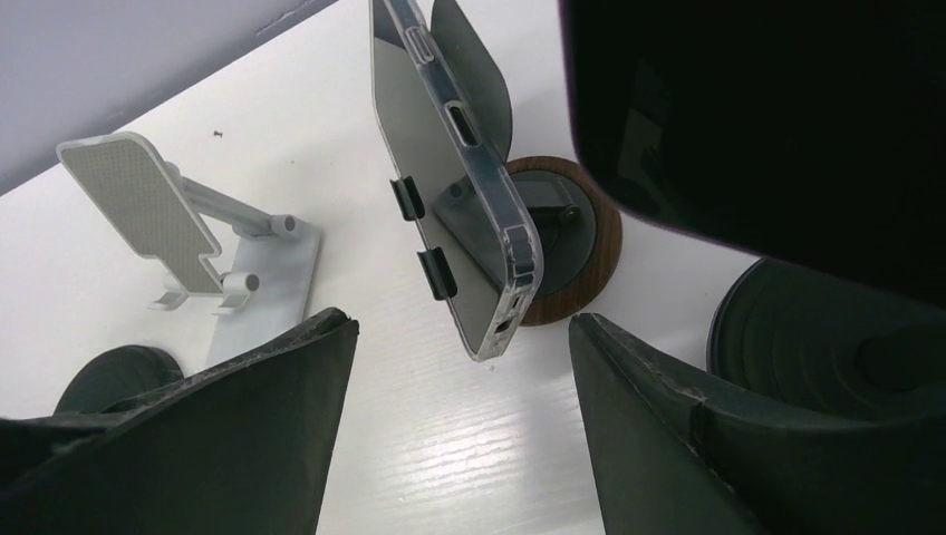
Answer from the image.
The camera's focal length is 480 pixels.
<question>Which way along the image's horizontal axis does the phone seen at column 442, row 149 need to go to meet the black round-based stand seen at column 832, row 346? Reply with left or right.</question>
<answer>right</answer>
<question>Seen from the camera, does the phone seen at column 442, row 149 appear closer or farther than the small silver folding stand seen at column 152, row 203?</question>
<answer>closer</answer>
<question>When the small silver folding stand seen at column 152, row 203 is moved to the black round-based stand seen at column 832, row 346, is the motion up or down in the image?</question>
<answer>down</answer>
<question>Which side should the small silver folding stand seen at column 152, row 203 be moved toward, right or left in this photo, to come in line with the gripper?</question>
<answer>right</answer>
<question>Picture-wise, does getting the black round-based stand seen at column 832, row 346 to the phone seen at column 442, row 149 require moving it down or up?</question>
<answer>up</answer>
